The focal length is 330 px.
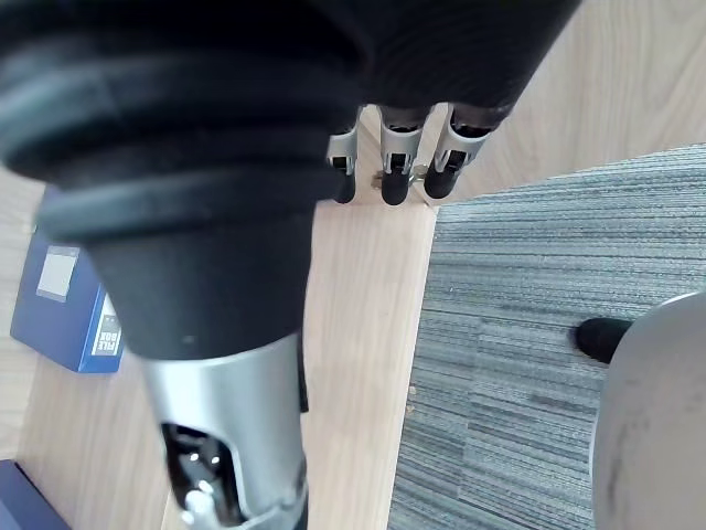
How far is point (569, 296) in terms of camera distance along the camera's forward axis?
0.571m

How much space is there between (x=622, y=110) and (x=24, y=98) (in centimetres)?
60.7

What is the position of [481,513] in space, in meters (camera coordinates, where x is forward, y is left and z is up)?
(0.560, -0.234, -0.400)

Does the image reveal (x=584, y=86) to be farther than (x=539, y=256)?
No

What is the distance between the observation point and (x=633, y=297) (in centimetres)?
52.4

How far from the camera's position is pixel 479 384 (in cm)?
61.1

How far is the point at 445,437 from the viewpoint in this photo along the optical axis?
619 millimetres

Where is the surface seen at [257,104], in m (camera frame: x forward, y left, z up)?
(0.049, 0.013, 0.025)

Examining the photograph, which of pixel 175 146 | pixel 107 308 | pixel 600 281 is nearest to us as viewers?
pixel 175 146

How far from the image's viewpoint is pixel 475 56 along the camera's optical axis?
66 mm

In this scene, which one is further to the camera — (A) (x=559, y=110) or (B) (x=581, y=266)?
(B) (x=581, y=266)

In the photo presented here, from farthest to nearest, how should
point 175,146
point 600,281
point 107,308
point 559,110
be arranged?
point 600,281
point 559,110
point 107,308
point 175,146

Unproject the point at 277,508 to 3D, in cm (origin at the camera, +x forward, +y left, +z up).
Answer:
(6.4, 1.3, -4.5)

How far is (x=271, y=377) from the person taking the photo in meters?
0.062

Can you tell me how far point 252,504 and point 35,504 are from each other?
0.475m

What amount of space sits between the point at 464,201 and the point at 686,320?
22.32 inches

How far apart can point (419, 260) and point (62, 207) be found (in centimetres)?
67.0

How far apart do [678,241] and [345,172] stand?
0.633 meters

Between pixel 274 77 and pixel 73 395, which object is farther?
pixel 73 395

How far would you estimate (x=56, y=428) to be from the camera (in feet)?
1.257

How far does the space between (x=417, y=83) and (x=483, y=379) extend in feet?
2.068

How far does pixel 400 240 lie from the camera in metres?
0.688

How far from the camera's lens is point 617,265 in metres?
0.547
